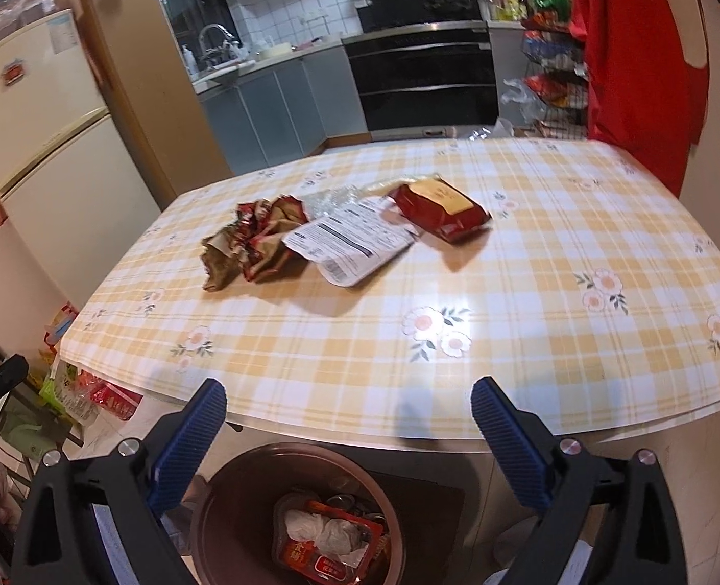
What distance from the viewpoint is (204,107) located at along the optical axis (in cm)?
106.2

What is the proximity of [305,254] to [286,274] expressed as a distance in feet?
0.242

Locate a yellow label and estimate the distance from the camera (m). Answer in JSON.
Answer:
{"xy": [450, 196], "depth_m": 0.354}

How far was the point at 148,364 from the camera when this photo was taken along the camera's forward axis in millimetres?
334

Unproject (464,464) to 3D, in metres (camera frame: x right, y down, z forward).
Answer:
(0.233, 0.378, 0.592)

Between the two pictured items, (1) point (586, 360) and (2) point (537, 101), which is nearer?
(1) point (586, 360)

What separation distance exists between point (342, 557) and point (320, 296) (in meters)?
0.373

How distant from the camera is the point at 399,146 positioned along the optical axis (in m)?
0.611

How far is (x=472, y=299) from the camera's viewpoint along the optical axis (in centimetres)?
29.2

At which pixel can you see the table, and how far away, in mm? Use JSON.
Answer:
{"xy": [527, 274], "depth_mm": 296}

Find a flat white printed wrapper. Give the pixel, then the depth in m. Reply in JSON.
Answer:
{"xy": [349, 246], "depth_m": 0.345}

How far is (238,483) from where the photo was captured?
334 mm

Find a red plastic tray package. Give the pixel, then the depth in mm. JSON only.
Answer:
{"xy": [301, 555], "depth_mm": 345}

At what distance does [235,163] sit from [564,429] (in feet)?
5.016

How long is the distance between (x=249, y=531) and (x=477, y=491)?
0.463 metres

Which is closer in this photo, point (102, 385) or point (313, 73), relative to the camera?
point (102, 385)

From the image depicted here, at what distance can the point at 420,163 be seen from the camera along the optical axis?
52.9 centimetres

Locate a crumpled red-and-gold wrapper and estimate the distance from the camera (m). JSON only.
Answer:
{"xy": [252, 240], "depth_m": 0.381}

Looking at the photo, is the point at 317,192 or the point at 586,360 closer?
the point at 586,360

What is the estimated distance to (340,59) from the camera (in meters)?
1.605

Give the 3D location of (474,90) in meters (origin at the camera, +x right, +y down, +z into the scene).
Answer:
(0.707, -1.234, 1.543)

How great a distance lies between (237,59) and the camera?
6.081 ft
